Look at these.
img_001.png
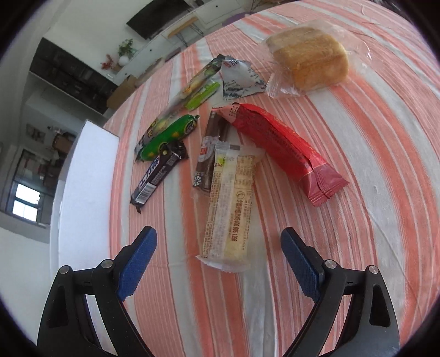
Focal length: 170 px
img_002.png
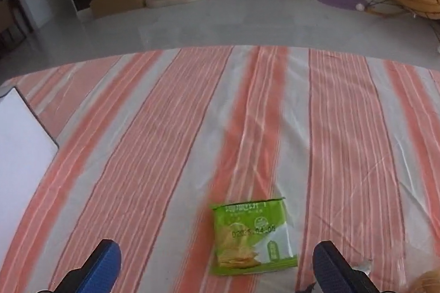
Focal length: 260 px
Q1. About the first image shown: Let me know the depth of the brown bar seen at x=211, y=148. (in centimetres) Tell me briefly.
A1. Somewhere near 15.4 cm.

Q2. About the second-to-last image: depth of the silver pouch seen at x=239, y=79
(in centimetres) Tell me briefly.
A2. Roughly 16.0 cm.

